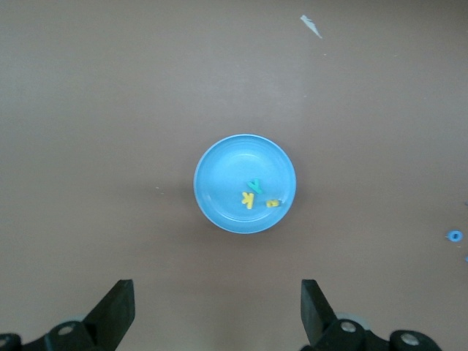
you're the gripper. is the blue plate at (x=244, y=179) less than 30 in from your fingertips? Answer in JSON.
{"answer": true}
